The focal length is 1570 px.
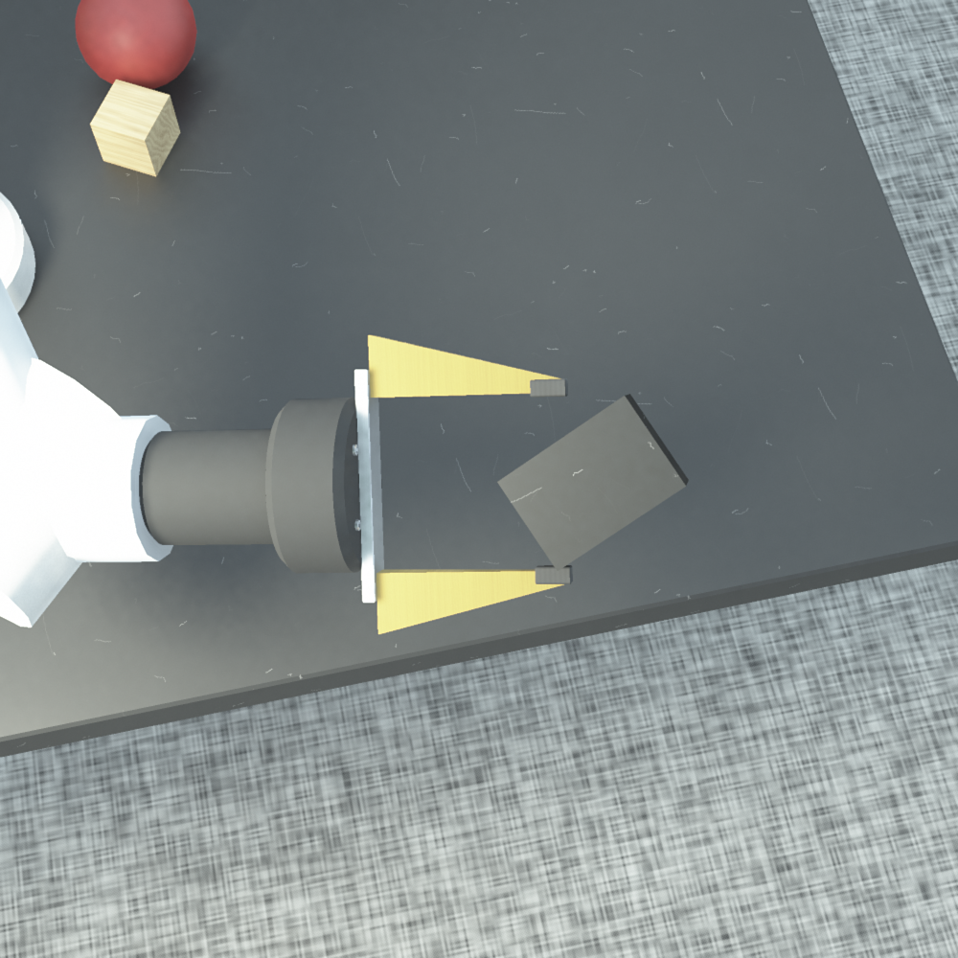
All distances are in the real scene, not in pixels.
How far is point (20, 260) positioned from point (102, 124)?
106 mm

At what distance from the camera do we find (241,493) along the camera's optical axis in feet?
2.310

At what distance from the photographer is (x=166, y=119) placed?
39.70 inches

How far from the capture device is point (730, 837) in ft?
5.492

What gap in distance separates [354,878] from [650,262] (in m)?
0.904

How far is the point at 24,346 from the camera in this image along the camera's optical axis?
2.401 feet

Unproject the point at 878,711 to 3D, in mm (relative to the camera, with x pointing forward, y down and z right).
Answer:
(1732, 256, 441)

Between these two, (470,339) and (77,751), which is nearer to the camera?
(470,339)

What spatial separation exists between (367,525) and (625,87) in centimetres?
46.3

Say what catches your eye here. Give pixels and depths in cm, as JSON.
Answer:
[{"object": "block", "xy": [593, 482], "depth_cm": 68.7}]

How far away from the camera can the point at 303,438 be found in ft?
2.269

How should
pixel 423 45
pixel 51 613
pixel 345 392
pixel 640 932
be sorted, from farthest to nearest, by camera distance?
pixel 640 932 → pixel 423 45 → pixel 345 392 → pixel 51 613

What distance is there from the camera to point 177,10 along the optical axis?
3.302 feet

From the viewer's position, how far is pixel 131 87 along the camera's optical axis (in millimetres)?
1005

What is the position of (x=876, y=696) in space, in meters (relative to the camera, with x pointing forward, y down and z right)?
(1.739, 0.241, 0.439)

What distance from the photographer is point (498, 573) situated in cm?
71.1

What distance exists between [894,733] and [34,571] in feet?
4.021

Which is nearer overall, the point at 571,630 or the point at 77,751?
the point at 571,630
